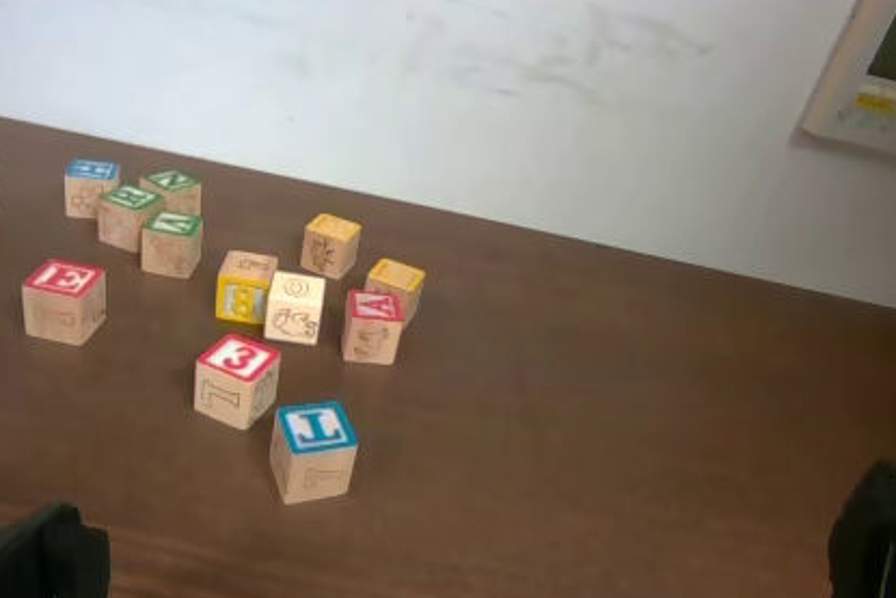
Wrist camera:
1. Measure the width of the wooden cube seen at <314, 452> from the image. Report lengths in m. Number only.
0.04
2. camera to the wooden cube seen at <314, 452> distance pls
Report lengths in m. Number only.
0.30
